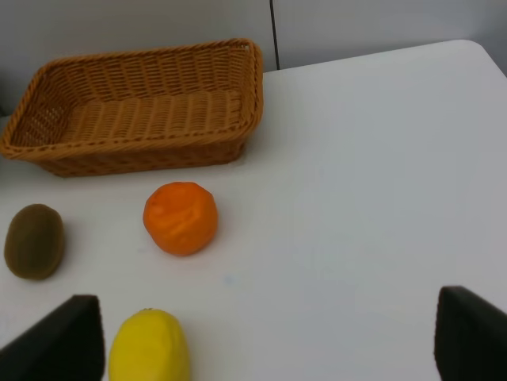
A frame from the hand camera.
From the camera's view, to which side is the kiwi displaced from the gripper, left or right?
=> left
Measuring how far the lemon is from the kiwi, with the tape's end hooked on the lemon, which way does the tape run across the photo: right or left?
=> left
Is the lemon's pixel x-coordinate greater than half the image width?
=> no
